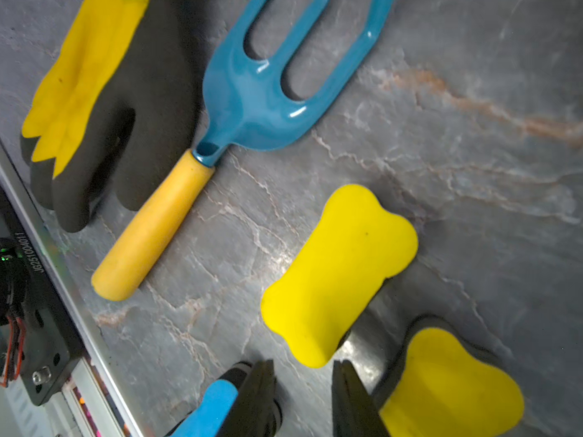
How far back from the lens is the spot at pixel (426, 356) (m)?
Around 0.099 meters
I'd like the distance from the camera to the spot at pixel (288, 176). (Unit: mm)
Around 144 millimeters
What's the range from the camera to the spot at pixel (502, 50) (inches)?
Around 4.2 inches
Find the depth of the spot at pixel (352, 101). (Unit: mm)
Around 130 millimeters
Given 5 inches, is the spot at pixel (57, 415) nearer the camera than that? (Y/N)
N
